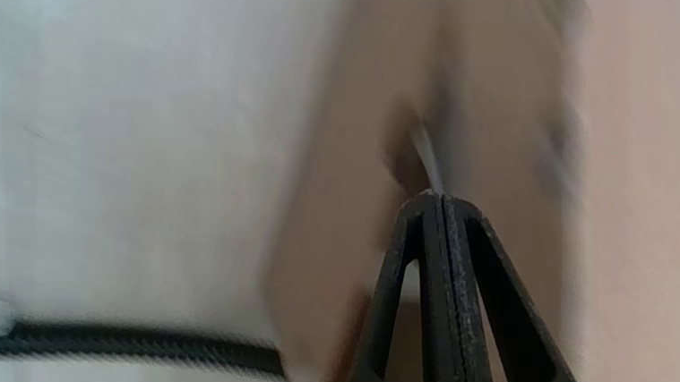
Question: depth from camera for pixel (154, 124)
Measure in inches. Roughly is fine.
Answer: Roughly 14 in.

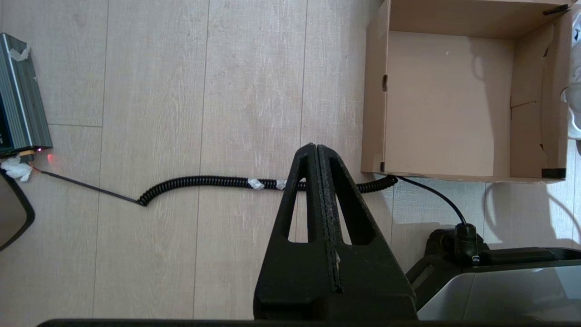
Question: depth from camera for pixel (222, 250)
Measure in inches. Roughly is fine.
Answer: Roughly 25 in.

